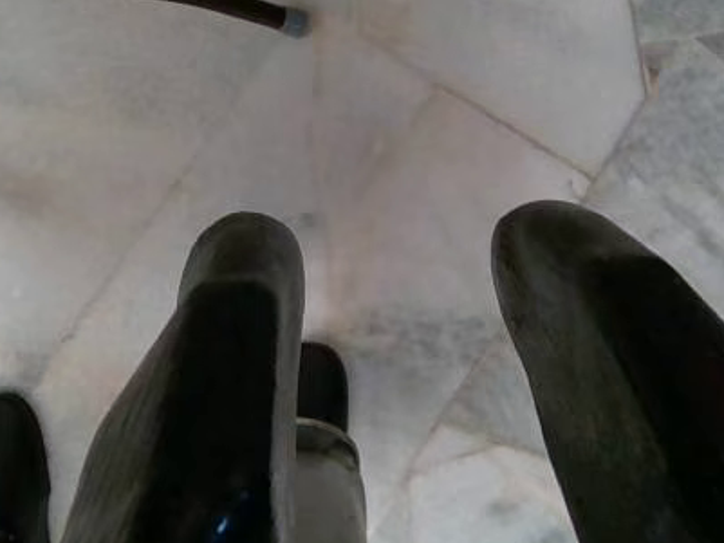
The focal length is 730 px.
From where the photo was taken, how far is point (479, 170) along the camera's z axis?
66.7cm

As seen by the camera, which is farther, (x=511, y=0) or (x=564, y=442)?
(x=511, y=0)

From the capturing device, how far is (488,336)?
665 mm

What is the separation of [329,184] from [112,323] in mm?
231

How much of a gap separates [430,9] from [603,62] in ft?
0.546

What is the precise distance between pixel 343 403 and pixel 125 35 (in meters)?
0.392

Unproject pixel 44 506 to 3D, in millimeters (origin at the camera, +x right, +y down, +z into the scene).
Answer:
(-276, 203, 637)

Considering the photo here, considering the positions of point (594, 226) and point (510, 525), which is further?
point (510, 525)

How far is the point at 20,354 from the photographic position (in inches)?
25.55

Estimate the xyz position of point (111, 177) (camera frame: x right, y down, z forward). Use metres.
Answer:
(-0.230, -0.085, 0.653)

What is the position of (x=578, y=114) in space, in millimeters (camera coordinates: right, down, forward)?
(198, -144, 673)

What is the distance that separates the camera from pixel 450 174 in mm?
665

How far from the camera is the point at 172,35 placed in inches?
25.89

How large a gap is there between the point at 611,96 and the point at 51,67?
519 millimetres

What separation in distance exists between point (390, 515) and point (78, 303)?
1.095 feet

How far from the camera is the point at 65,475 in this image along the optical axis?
0.648 metres

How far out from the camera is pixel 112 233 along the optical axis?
652 millimetres

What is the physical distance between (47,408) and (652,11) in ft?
2.166

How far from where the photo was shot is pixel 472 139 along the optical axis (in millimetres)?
667

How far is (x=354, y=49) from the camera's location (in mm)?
664

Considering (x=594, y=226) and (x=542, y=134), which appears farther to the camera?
(x=542, y=134)
